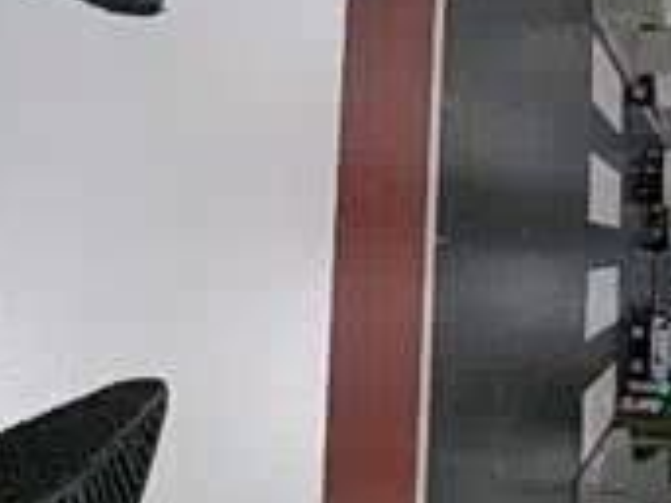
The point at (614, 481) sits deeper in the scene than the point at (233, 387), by 6.8 m.
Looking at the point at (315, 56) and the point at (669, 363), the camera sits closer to the point at (315, 56).
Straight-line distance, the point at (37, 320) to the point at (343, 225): 2.3 m.
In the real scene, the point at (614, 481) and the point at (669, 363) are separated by 2.2 m, point to point.
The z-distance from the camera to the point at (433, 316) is 3.4 m.
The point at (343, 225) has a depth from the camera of 2.6 m.
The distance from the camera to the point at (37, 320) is 0.3 m.
